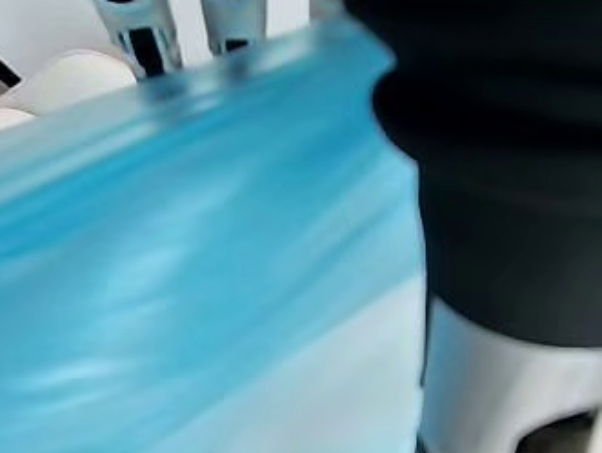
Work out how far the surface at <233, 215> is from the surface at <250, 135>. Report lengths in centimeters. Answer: 1.6 centimeters.
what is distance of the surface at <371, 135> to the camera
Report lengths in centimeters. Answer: 10.2 centimeters.
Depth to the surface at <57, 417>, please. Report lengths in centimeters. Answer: 12.6 centimeters.
